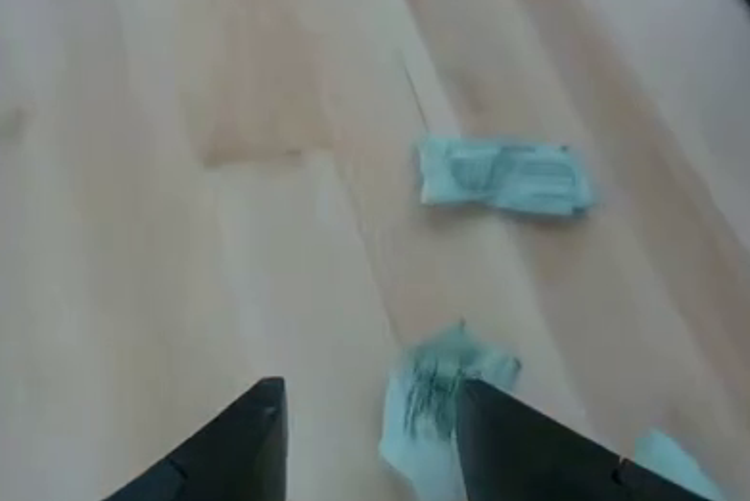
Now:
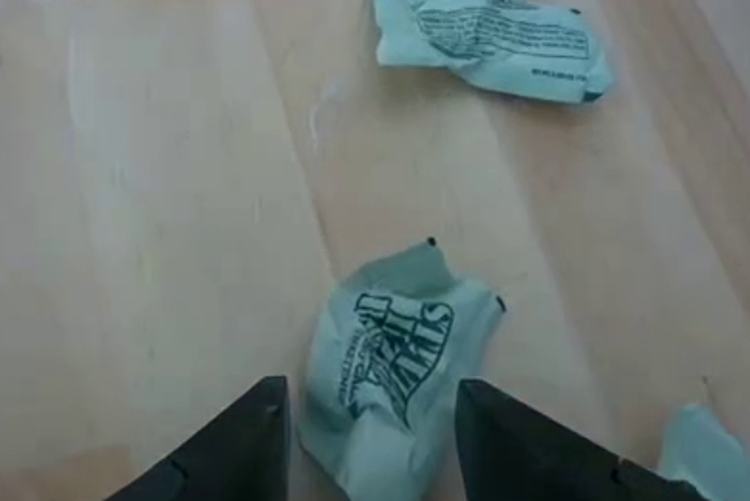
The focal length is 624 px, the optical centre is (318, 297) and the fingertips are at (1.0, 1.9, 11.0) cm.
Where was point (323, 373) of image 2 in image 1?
[392, 421]
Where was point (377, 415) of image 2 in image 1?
[429, 445]
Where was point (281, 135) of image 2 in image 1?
[359, 256]
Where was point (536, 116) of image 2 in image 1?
[540, 225]
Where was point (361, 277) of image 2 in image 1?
[417, 348]
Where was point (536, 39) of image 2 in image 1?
[536, 171]
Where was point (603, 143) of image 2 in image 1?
[592, 240]
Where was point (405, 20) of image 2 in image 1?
[441, 167]
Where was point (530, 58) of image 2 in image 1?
[532, 185]
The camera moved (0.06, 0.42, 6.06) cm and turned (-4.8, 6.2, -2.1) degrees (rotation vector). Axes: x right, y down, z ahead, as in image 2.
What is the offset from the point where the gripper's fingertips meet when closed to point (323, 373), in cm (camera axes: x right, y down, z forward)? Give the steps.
Match in image 1: (392, 421)
Lens distortion: small, but there's too little parallax to triangulate reliably
Depth ≈ 10.5 cm
Right of the camera = (x - centre x) * depth / focal length = (323 - 318) * 10.5 / 624 = 0.1 cm
Down from the camera = (y - centre y) * depth / focal length = (373 - 297) * 10.5 / 624 = 1.3 cm
Offset = (right, down, depth) - fingertips = (0.1, 1.3, 10.5) - (1.0, 1.9, 11.0) = (-0.9, -0.6, -0.5) cm
Between the fingers? yes
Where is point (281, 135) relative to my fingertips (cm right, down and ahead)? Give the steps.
Match in image 1: (359, 256)
Lens distortion: small
With the camera's turn undone = (359, 256) rotated by (4.8, -6.2, 2.1) degrees = (294, 203)
Parallax in y = 203 - 135 = 68 px
Pixels from centre = 203 - 297 = -94 px
Depth = (focal length * move down - pixels from centre * move ahead) / parallax = (624 * 0.42 - (-94) * 6.06) / 68 = (262.08 - (-569.64)) / 68 = 831.72 / 68 = 12.2 cm
Right of the camera = (x - centre x) * depth / focal length = (281 - 318) * 12.2 / 624 = -0.7 cm
Down from the camera = (y - centre y) * depth / focal length = (135 - 297) * 12.2 / 624 = -3.2 cm
Offset = (right, down, depth) - fingertips = (-0.7, -3.2, 12.2) - (1.0, 1.9, 11.0) = (-1.7, -5.1, 1.2) cm
Between the fingers? no
